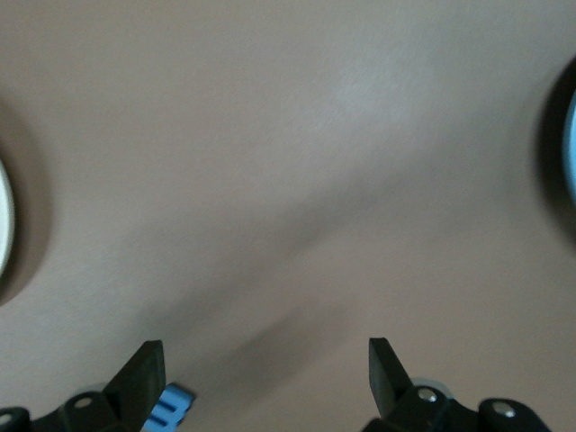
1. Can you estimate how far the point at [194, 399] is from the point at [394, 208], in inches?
8.6 inches.
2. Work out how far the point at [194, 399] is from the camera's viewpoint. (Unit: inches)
10.9 inches.
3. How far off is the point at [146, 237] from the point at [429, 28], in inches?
10.3 inches.
